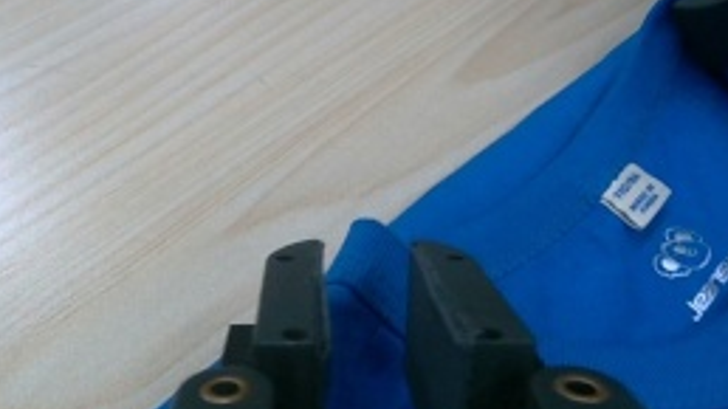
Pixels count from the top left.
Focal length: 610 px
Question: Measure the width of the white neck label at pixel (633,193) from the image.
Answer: Approximately 1.3 centimeters

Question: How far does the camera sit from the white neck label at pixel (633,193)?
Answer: Approximately 14.4 centimeters

